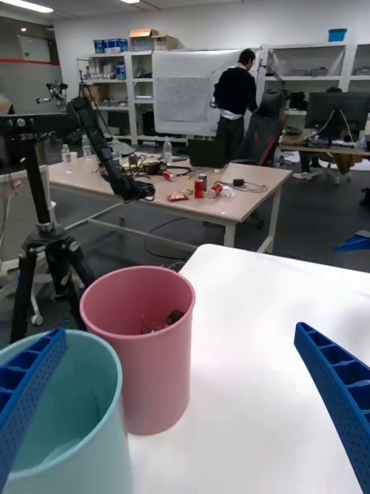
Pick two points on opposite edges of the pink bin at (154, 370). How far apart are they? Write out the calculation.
Physical size ≈ 26.3 cm
Opposite edges: (123, 268), (182, 414)
Size in pixels = √((182 - 123)² + (414 - 268)²) = 157 px
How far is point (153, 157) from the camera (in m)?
2.572
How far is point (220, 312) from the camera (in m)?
0.743
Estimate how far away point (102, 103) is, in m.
7.340
